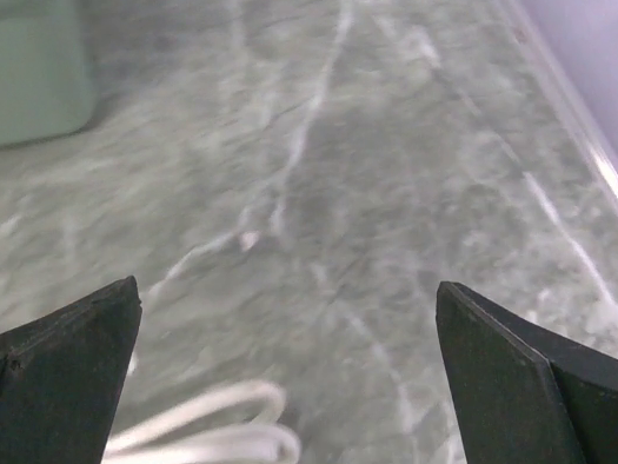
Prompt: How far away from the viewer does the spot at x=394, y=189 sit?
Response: 10.4 in

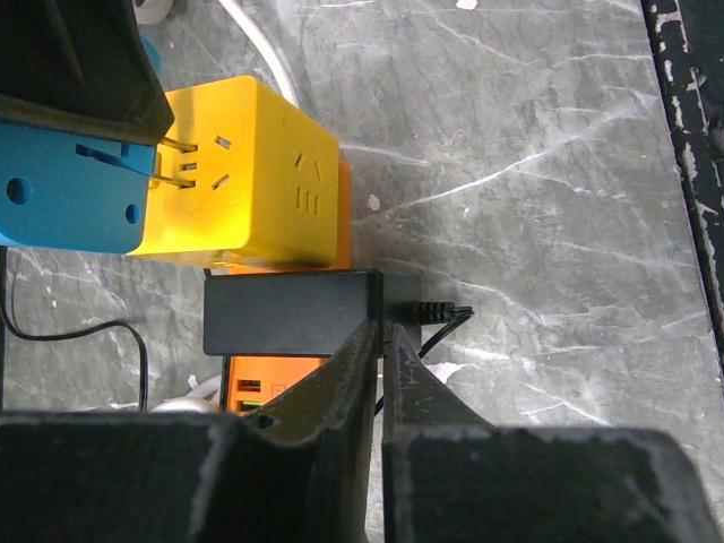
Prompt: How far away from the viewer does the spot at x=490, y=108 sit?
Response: 8.8 in

